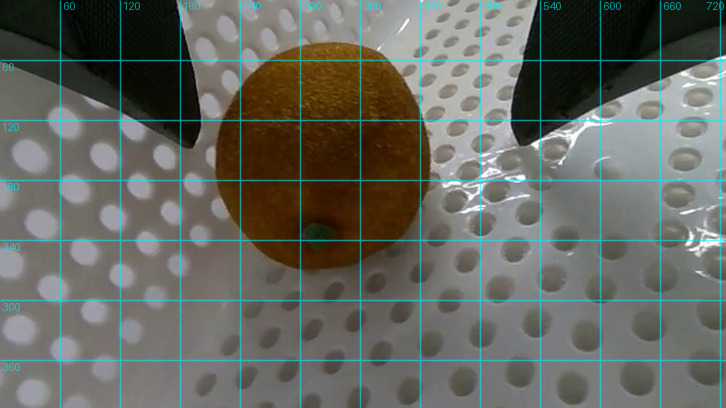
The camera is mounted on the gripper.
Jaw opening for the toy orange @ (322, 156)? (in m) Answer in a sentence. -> It's about 0.057 m across.
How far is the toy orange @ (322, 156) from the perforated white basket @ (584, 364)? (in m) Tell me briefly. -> Straight line: 0.074 m.
